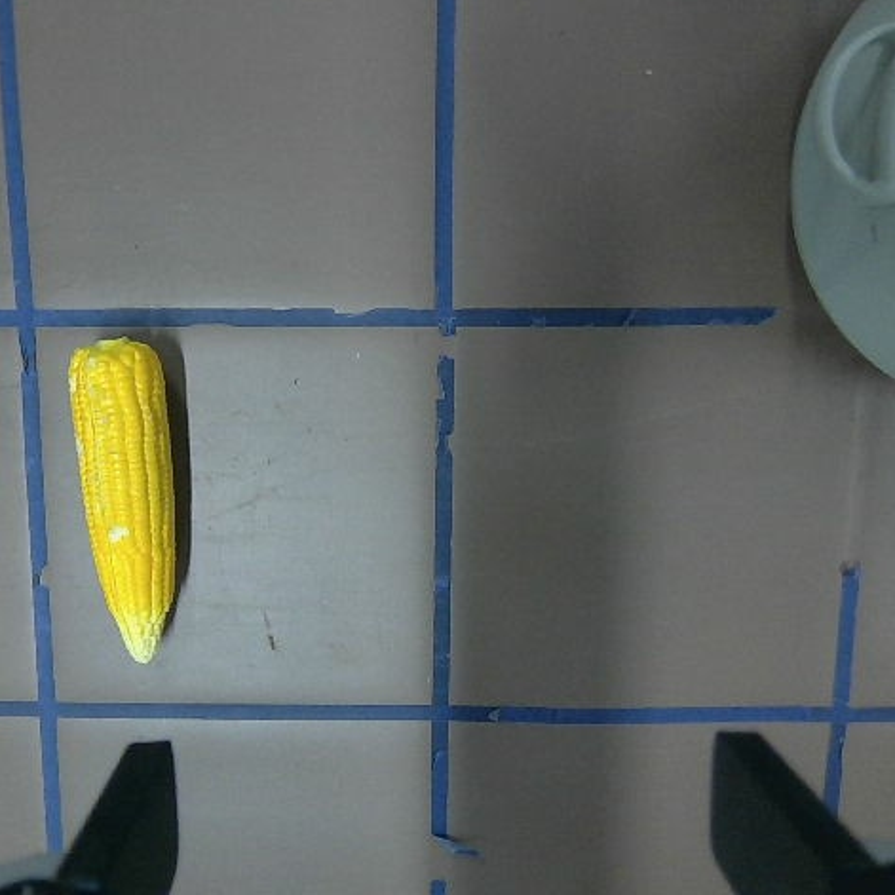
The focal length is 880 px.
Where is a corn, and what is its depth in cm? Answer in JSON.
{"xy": [116, 380], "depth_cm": 46.6}
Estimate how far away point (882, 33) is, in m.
0.38
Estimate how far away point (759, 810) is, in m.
0.13
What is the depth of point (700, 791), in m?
0.54
